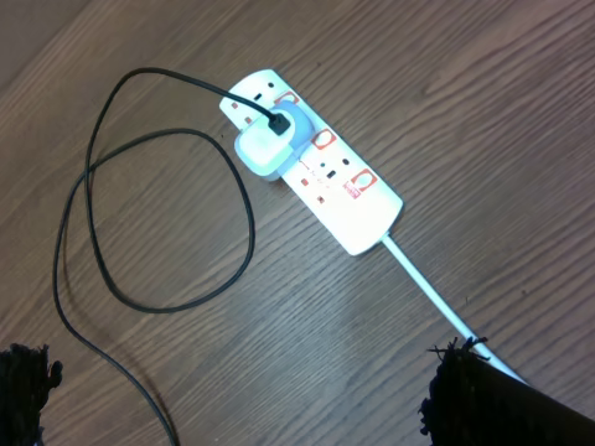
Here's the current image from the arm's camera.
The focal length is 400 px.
In the real world, how wide is the plug located at (270, 143)? Round it.
Answer:
around 7 centimeters
If I'm looking through this camera, how far away is the plug located at (270, 143)? Round it.
Answer:
around 35 centimeters
